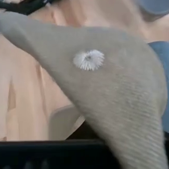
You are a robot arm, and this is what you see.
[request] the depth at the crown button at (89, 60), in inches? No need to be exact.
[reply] 3 inches.
